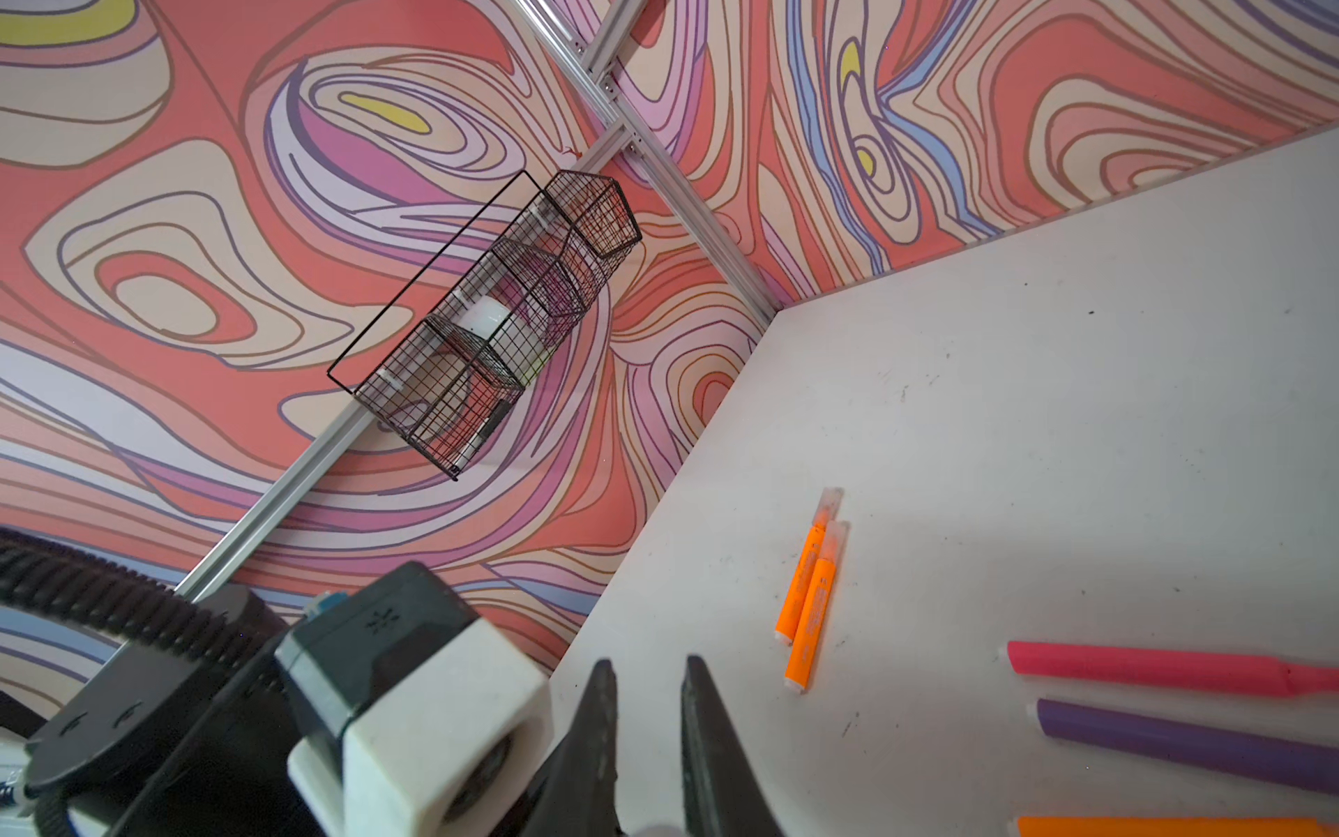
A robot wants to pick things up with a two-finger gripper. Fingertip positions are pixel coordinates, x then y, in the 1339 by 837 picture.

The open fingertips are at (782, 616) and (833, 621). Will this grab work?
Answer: Yes

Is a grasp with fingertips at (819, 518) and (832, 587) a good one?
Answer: No

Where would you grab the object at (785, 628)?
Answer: [[787, 571], [857, 571]]

